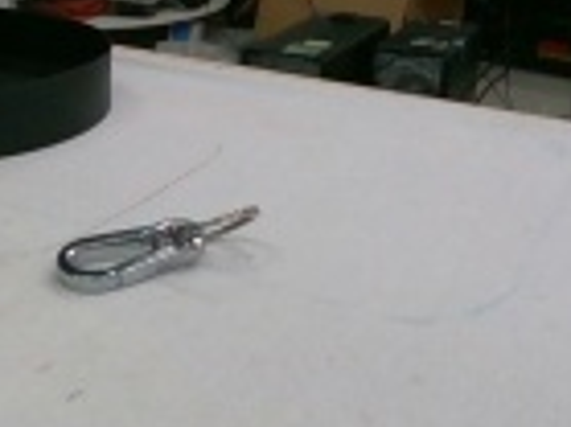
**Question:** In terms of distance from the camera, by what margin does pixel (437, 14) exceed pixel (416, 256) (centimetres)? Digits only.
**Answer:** 242.0

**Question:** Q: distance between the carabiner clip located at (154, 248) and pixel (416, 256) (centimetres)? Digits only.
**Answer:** 8.6

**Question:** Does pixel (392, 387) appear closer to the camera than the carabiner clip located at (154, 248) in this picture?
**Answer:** Yep

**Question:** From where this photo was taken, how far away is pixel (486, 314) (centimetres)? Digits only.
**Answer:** 27.1

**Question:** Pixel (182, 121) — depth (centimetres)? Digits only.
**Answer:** 41.6

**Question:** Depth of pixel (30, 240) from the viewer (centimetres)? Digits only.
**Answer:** 29.7

